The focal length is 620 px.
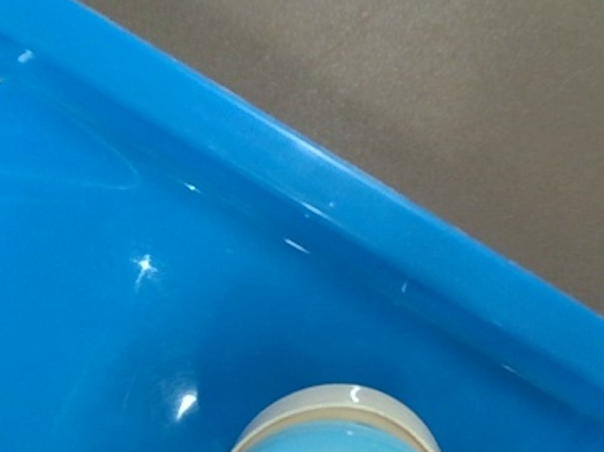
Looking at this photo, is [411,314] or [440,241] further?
[411,314]

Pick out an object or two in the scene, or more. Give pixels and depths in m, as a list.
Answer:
- tray (340, 244): 0.153 m

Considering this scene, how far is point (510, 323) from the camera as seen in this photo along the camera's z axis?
0.137 metres

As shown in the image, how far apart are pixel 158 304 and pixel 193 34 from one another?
75mm

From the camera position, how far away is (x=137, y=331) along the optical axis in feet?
0.581

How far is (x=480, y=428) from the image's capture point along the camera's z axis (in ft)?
0.545

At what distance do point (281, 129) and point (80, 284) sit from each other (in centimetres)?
7.7

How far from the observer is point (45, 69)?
0.158 meters

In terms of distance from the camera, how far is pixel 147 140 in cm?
16.5

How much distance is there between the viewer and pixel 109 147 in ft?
0.579

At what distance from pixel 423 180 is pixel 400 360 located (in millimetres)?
51

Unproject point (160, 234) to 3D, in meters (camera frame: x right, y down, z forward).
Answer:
(-0.038, 0.003, 0.176)

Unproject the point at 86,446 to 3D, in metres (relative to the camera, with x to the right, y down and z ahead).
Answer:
(-0.062, 0.064, 0.180)

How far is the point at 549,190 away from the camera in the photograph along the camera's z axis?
166 mm

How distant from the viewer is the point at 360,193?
140 millimetres

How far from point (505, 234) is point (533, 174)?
18mm

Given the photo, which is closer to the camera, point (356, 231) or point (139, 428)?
point (356, 231)
